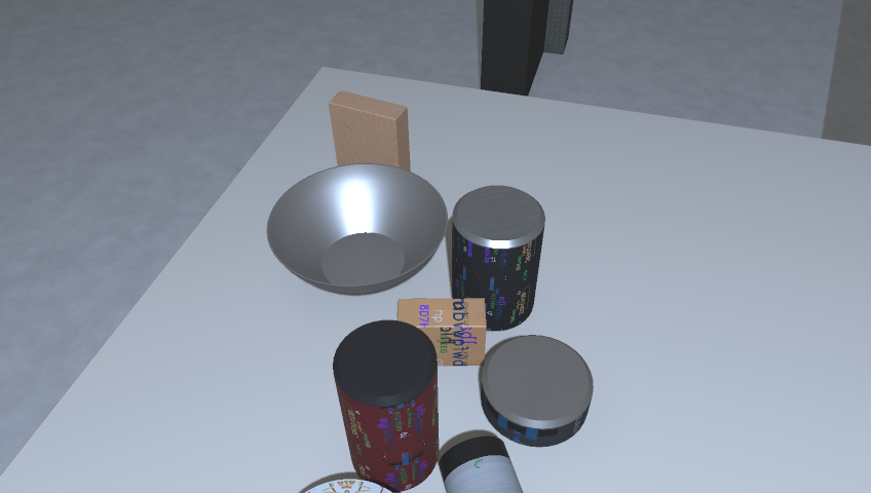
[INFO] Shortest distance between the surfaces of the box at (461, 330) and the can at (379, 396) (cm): 4.5
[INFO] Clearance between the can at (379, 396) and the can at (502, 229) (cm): 9.9
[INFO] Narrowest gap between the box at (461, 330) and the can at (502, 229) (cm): 0.5
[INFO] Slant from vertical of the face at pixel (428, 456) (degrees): 0
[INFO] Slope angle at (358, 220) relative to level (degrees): 48
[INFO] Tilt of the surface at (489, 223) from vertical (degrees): 90
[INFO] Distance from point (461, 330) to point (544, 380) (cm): 7.4
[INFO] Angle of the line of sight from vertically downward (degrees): 45
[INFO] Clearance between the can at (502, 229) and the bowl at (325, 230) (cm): 1.1
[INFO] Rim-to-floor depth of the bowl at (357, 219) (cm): 5.4
